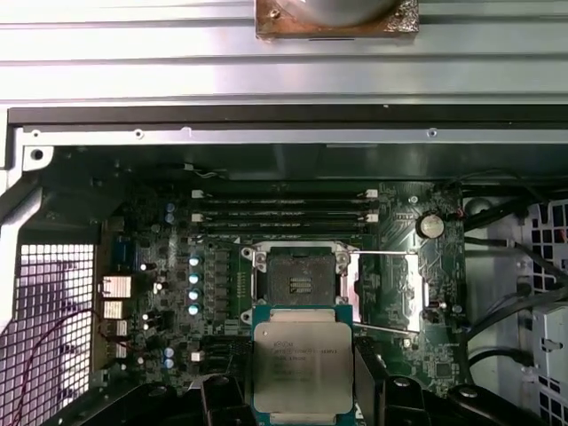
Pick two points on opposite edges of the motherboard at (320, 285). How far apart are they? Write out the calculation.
True span ≈ 28.2 cm
Edge pixels: (131, 284), (464, 287)
Apparent span = sqrt((464 - 131)^2 + (287 - 284)^2) = 333 px
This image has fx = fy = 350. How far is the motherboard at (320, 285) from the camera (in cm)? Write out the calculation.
Depth = focal length * true span / apparent span = 350 * 28.2 / 333 = 29.6 cm
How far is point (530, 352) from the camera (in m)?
0.308
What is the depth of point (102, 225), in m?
0.284
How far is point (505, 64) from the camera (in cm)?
33.4
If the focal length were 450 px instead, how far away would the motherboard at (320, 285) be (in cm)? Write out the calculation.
Depth = focal length * true span / apparent span = 450 * 28.2 / 333 = 38.1 cm
